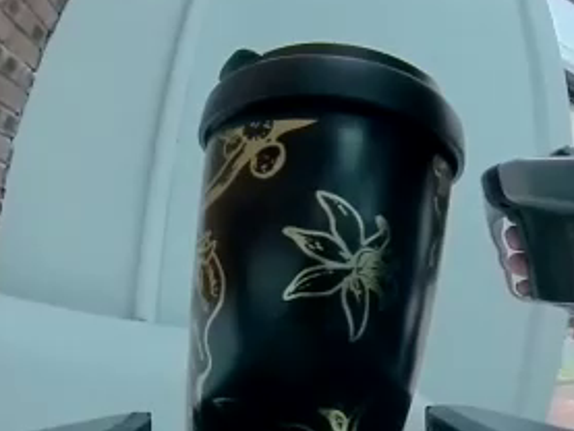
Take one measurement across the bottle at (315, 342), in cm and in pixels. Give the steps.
Physical size ≈ 6.0 cm
Opposite edges: (192, 337), (420, 347)
Size in the image = √((420 − 192)² + (347 − 337)²) = 228 px
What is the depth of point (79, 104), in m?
0.58
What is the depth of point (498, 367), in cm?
62.0
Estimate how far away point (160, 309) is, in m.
0.59
